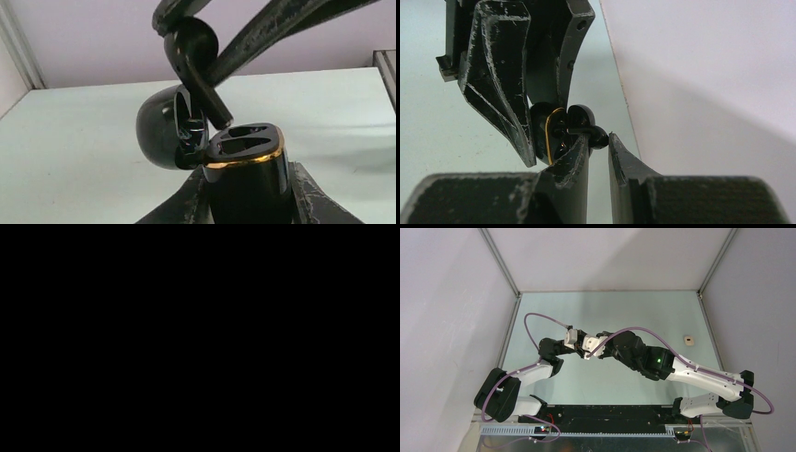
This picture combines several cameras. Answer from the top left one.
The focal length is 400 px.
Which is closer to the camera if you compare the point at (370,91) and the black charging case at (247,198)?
The black charging case at (247,198)
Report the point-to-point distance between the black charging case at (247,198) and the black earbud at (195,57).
4.2 centimeters
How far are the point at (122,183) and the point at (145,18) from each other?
36.3 centimeters
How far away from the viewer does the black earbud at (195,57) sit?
10.8 centimeters
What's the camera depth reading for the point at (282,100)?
67.2 centimeters
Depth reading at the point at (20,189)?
61.0 centimeters
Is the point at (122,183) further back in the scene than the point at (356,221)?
Yes
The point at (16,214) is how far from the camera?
56.7 centimeters
